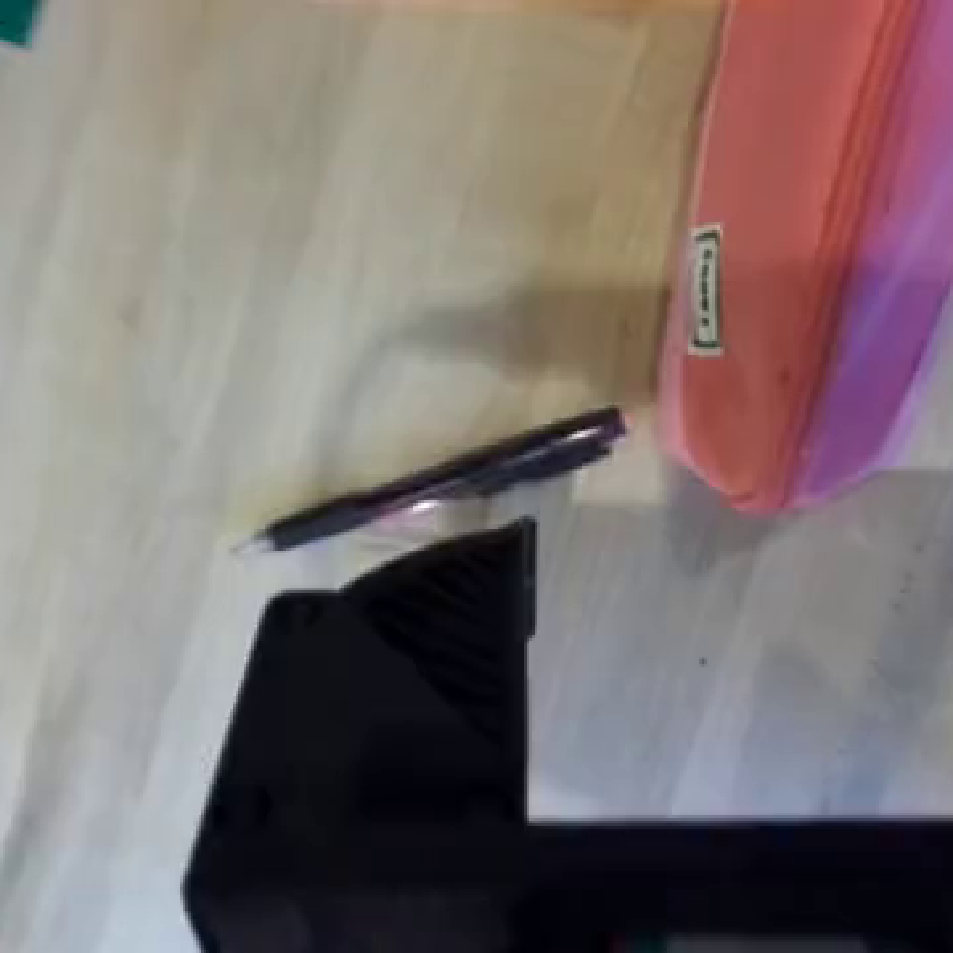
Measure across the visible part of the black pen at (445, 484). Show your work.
Physical size ≈ 13.4 cm
Opposite edges: (259, 544), (624, 427)
Apparent size = sqrt((624 - 259)^2 + (544 - 427)^2) = 383 px
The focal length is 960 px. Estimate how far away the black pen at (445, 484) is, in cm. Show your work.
Depth = focal length * physical size / apparent size = 960 * 13.4 / 383 = 33.6 cm
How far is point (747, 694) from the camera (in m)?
0.327
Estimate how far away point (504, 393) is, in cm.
33.2
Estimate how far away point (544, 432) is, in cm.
32.7
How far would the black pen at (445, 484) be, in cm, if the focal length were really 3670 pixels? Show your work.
Depth = focal length * physical size / apparent size = 3670 * 13.4 / 383 = 128.4 cm
